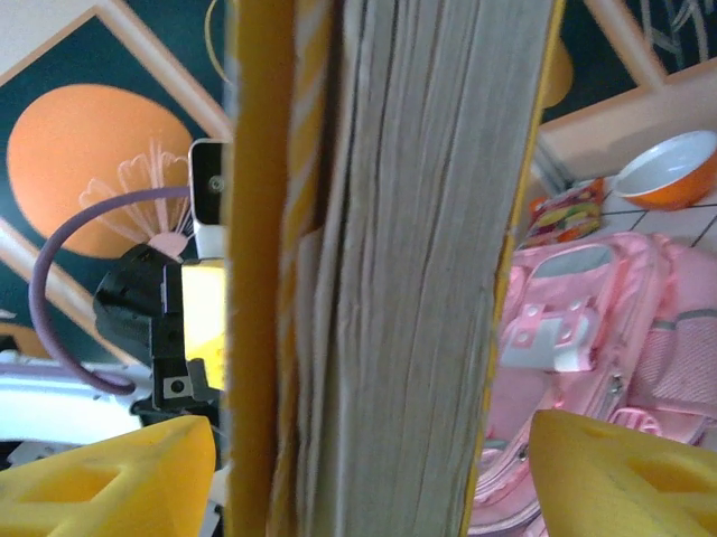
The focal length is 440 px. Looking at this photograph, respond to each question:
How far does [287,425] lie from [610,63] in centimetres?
74.8

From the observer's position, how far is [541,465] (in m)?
0.09

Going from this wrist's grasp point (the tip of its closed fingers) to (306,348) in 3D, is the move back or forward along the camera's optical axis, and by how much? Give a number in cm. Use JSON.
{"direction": "back", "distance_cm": 2.9}

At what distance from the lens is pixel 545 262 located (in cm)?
54.2

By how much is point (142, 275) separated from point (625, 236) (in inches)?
18.37

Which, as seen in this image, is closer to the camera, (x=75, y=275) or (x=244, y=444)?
(x=244, y=444)

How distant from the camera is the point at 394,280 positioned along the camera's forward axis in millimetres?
62

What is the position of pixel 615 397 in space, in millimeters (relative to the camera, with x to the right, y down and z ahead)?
(208, 101, 355)

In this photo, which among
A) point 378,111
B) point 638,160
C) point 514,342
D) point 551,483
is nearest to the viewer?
point 378,111

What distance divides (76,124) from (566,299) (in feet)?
2.24

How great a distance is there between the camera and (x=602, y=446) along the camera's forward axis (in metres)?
0.07

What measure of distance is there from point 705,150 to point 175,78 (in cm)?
69.8

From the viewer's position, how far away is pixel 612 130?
703mm

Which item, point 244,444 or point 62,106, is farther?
point 62,106

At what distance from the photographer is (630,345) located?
0.37 metres

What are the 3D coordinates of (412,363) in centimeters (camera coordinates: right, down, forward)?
(0.8, 1.3, 6.5)

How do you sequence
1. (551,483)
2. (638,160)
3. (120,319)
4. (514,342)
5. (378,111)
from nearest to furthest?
(378,111) → (551,483) → (120,319) → (514,342) → (638,160)

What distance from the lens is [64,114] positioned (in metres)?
0.62

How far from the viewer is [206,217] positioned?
0.22m

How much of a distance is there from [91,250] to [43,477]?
70.3 centimetres

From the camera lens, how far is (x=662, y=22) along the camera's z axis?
54.0 centimetres

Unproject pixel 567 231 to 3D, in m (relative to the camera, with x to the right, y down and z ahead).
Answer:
(0.308, -0.062, 0.649)

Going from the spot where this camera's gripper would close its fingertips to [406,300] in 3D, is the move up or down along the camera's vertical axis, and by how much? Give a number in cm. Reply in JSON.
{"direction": "up", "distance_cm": 3.1}

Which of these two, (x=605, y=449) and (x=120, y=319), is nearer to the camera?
(x=605, y=449)

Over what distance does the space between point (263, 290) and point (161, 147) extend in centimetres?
67.7

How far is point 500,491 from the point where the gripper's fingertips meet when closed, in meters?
0.31

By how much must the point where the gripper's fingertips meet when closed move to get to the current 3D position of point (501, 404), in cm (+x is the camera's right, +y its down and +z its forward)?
(13.6, 9.2, 33.3)
